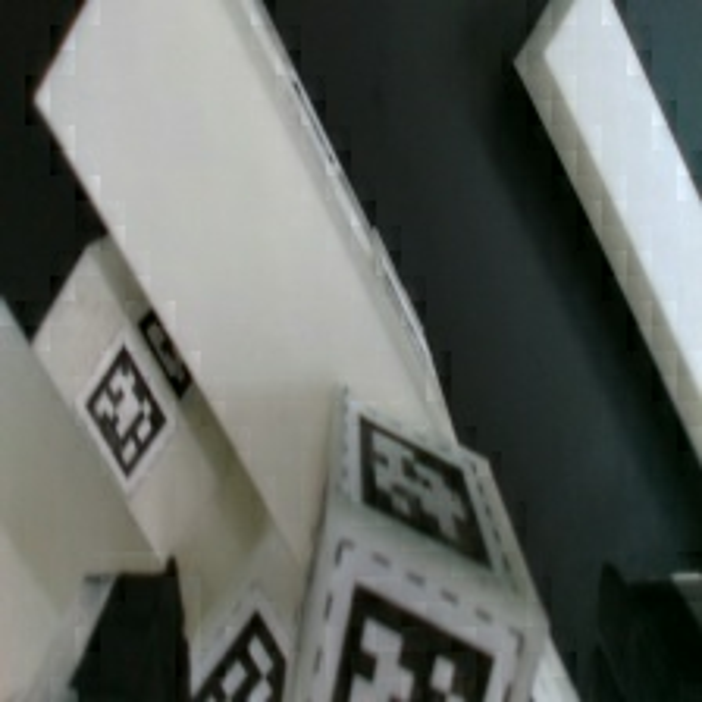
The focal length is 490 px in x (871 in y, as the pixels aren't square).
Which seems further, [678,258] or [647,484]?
[647,484]

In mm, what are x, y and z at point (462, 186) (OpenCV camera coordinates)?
(40, -34, 187)

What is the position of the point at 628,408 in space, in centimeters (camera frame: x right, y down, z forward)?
(10.9, 1.4, 20.0)

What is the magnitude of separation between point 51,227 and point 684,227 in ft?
0.730

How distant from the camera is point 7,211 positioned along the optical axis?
18.7cm

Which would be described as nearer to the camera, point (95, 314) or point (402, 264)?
point (95, 314)

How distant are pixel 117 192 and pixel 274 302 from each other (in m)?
0.030

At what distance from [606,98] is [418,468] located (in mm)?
110

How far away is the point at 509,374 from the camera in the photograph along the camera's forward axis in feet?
0.647

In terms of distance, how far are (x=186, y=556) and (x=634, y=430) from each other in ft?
0.577

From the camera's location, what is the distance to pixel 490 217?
18.9 centimetres

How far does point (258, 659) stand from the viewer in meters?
0.103

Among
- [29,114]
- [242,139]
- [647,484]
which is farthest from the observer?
[647,484]

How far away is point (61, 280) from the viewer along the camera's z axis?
0.628 feet

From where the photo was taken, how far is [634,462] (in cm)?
20.3

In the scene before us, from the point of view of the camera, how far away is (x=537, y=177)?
0.613 feet

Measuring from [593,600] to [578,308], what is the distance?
72 mm

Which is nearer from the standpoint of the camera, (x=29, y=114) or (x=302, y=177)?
(x=302, y=177)

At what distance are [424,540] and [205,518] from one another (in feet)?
0.406

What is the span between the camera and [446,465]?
3.51 inches

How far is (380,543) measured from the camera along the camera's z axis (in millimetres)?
65

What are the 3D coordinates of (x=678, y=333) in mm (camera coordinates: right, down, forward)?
(106, -2, 163)

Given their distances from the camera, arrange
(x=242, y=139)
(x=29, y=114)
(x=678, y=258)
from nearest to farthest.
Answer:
(x=242, y=139) → (x=678, y=258) → (x=29, y=114)
